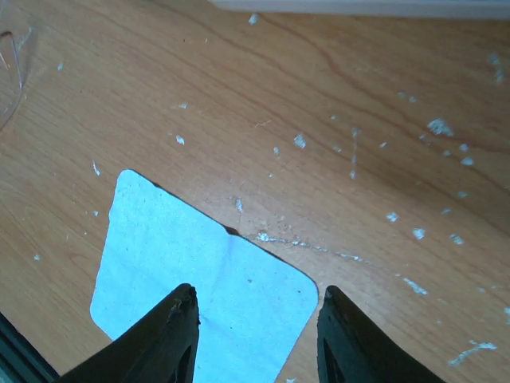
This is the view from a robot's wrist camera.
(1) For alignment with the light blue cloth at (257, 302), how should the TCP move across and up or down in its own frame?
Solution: 0.1 centimeters left and 6.1 centimeters down
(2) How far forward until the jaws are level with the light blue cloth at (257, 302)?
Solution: 5.3 centimeters
